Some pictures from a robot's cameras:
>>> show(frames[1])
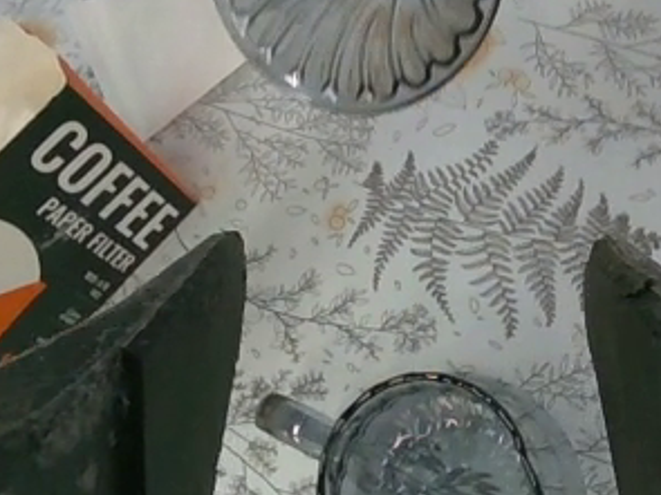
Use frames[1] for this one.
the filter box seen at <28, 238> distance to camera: 0.42 m.
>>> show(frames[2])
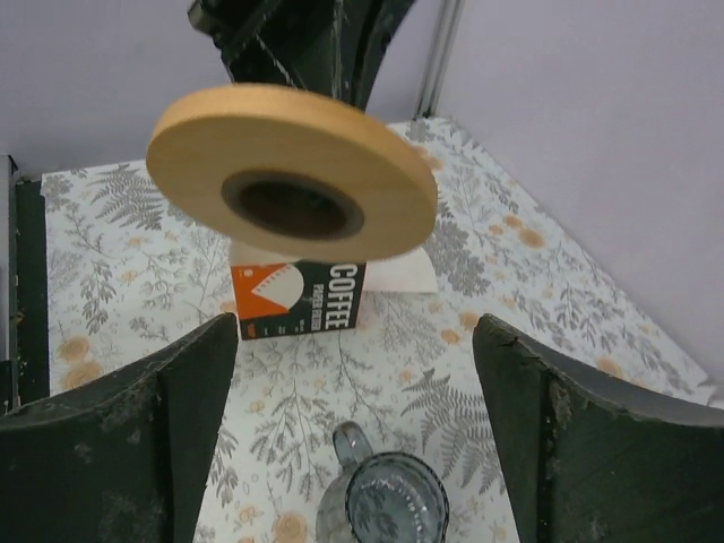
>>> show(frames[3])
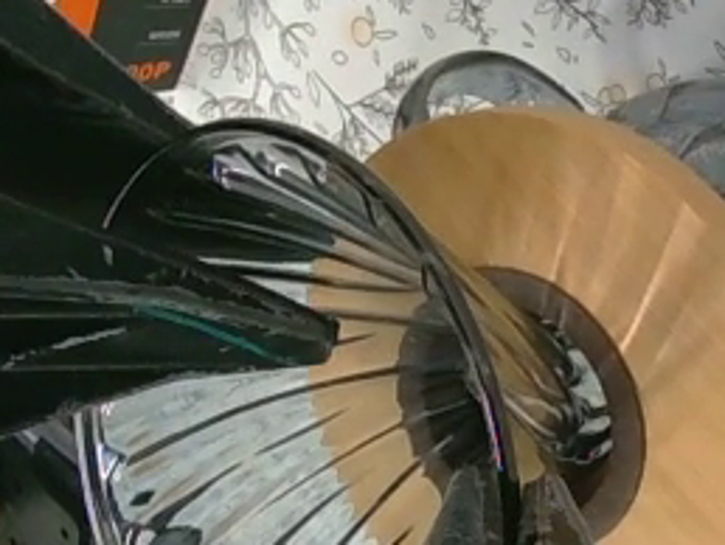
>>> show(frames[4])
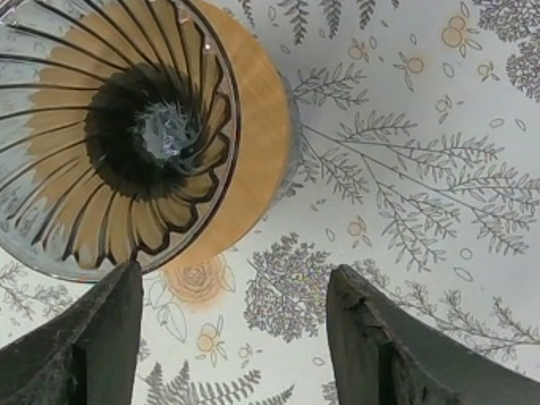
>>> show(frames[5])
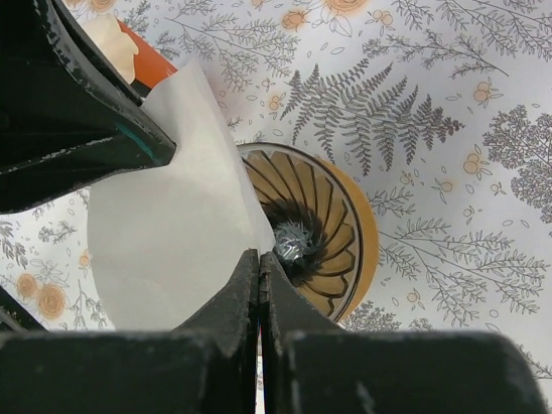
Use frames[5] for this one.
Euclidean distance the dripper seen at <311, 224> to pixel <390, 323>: 0.15 m.
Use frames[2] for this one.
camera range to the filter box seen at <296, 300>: 0.46 m.
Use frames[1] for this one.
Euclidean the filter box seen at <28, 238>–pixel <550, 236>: 0.25 m.
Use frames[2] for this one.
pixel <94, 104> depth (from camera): 0.64 m.
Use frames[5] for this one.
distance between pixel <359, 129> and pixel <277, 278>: 0.27 m.
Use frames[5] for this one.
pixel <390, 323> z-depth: 0.34 m.
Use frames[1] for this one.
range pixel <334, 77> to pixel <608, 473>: 0.21 m.
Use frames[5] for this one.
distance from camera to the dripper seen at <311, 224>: 0.25 m.
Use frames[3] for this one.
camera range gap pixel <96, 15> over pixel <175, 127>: 0.20 m.
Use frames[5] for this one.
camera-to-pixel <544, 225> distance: 0.31 m.
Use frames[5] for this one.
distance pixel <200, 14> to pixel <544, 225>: 0.37 m.
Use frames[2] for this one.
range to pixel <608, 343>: 0.56 m.
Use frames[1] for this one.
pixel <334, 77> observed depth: 0.31 m.
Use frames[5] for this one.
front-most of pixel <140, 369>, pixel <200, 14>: Pixel <140, 369>.
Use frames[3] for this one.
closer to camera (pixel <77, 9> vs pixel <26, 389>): Pixel <26, 389>.
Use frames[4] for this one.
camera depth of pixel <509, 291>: 0.34 m.
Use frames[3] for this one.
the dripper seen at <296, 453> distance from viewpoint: 0.22 m.
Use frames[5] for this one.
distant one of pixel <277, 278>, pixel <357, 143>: Pixel <357, 143>.
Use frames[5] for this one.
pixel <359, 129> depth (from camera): 0.36 m.
